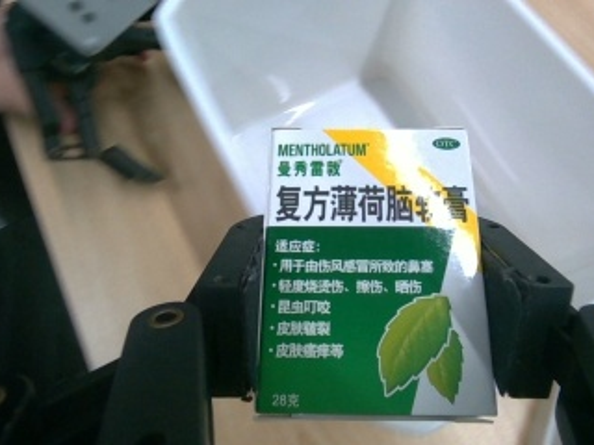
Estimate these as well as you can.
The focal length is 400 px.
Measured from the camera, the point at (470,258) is 0.081m away.
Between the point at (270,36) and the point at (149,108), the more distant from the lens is the point at (149,108).
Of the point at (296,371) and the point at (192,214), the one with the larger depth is the point at (192,214).
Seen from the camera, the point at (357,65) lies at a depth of 0.336m.
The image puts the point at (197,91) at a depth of 0.194m.
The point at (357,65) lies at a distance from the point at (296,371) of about 0.308m.
